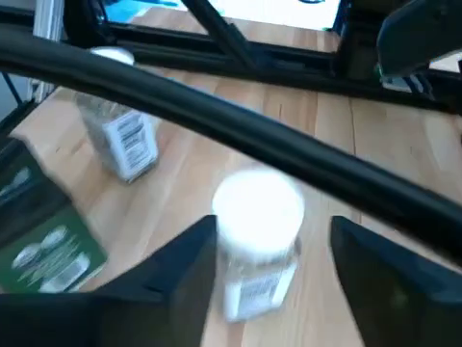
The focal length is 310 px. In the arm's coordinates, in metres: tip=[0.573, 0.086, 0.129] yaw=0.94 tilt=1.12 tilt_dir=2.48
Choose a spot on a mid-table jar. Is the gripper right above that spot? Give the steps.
Mid-table jar: at (259, 242)
Going straight down, the gripper lands at: (245, 344)
Error right in the picture ≈ -0.002 m
Error up in the picture ≈ 0.011 m
Picture right, in the arm's axes = (cos(yaw), sin(yaw)) = (cos(0.94), sin(0.94)) = (0.590, 0.808)
Picture up, in the arm's axes = (-sin(yaw), cos(yaw)) = (-0.808, 0.590)
Move = error right × picture right + error up × picture up = -0.002 × (0.590, 0.808) + 0.011 × (-0.808, 0.590) = (-0.010, 0.005) m
Goal = tip + move = (0.573, 0.086) + (-0.010, 0.005) = (0.563, 0.091) m
Distance to move = √((-0.010)² + 0.005²) = 0.011 m
Lined up (within 0.02 m)? 0.011 < 0.02, so yes
